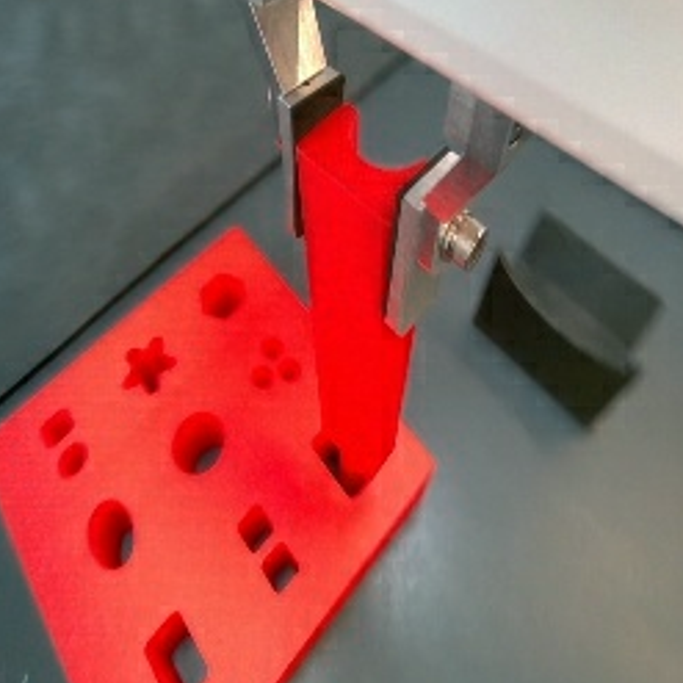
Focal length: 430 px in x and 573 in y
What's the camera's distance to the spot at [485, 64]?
7.0 centimeters
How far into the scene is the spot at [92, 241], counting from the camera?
38.6 centimeters
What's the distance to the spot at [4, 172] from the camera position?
33.7 centimeters
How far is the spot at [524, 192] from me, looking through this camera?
47.3 centimeters
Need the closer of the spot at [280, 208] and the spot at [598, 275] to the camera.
the spot at [598, 275]
